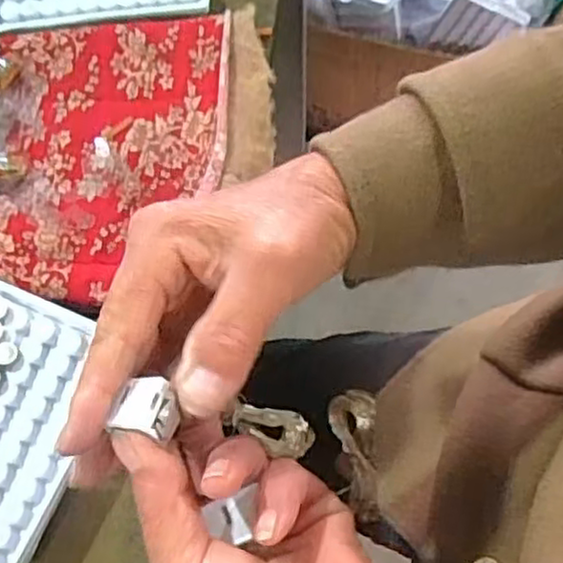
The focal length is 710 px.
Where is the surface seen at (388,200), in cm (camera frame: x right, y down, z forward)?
(4.1, -3.0, 27.8)

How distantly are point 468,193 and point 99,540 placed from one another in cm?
22.6

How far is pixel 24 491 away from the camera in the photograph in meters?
0.31

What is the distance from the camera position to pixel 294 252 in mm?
246

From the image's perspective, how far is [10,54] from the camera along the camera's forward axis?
1.315 feet

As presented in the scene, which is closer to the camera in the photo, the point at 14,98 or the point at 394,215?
the point at 394,215

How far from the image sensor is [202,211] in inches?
10.22

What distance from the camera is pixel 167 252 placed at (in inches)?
9.95

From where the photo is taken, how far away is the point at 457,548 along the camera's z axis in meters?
0.34

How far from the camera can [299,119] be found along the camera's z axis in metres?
0.81

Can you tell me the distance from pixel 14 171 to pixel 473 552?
306 mm

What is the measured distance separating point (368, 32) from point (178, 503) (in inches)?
31.98

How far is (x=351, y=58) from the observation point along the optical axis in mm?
962

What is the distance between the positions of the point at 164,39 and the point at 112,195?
0.314 ft

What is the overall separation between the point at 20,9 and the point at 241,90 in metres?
0.14

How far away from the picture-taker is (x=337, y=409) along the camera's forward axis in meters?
0.30

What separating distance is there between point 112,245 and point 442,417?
24.1 cm

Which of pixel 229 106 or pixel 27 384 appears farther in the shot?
pixel 229 106

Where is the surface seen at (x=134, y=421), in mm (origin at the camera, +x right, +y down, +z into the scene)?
(-51, 49, 241)

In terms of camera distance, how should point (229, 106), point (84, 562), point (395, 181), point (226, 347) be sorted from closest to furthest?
point (226, 347) < point (395, 181) < point (84, 562) < point (229, 106)

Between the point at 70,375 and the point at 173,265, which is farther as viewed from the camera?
the point at 70,375

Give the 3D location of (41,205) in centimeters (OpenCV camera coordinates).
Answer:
(-12.6, -3.9, 37.2)

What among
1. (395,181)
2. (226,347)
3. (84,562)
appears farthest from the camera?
(84,562)
